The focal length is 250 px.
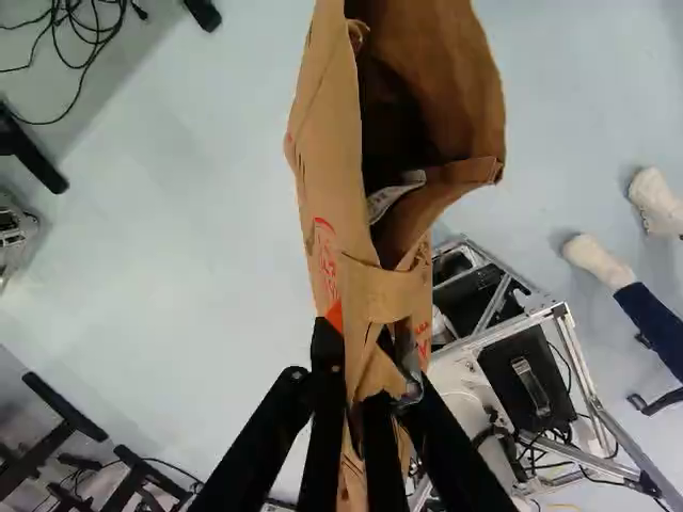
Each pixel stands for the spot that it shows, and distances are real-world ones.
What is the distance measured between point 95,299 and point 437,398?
1.644m

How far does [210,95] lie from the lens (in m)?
0.852

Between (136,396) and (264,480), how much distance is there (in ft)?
6.127

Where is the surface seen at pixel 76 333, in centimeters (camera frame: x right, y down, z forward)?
(-140.1, 34.3, 126.4)

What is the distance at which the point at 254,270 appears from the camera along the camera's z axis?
3.549 feet

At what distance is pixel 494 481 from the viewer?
81 mm

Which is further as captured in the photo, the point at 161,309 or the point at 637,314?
the point at 161,309

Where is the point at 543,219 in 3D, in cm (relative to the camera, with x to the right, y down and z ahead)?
(71.7, -17.5, 94.2)

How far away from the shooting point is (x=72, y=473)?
5.401 feet

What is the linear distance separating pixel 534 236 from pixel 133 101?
153.4 cm

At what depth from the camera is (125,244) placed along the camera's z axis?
107.1 centimetres

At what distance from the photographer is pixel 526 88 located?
800 millimetres

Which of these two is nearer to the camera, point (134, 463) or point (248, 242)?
point (248, 242)

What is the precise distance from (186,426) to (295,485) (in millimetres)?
767

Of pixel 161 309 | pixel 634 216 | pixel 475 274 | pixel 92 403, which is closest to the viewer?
pixel 475 274

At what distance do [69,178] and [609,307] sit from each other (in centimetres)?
226.8

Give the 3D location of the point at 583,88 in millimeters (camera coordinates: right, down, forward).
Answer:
(742, -570, 788)

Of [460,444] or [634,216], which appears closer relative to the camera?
[460,444]

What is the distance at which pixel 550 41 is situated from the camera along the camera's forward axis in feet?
2.463

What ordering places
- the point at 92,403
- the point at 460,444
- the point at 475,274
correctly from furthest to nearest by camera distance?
the point at 92,403 → the point at 475,274 → the point at 460,444

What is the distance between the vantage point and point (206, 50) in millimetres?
805

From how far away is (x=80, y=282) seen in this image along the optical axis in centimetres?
115.2

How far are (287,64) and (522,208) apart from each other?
949mm
